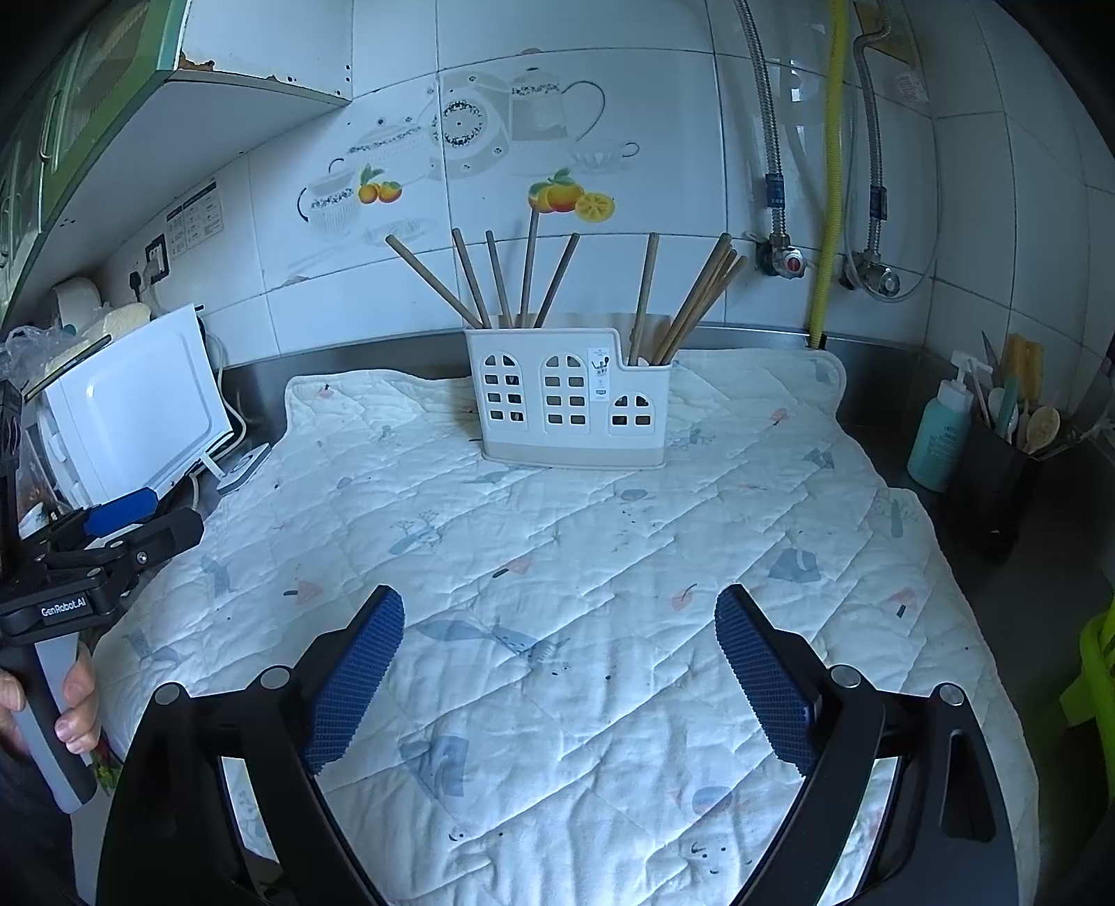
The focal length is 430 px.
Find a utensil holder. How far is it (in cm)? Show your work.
Position in the image: (559, 398)
Edges: (477, 398), (667, 398)
Size in the image = 667 - 477 = 190 px
True size ≈ 18.8 cm
Depth = focal length × true size / size in the image = 430 × 18.8 / 190 = 42.5 cm
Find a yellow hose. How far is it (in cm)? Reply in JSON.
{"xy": [830, 218], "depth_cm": 35.9}
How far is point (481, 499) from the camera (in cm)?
39.9
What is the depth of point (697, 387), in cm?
49.0
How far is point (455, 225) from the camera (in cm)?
45.5
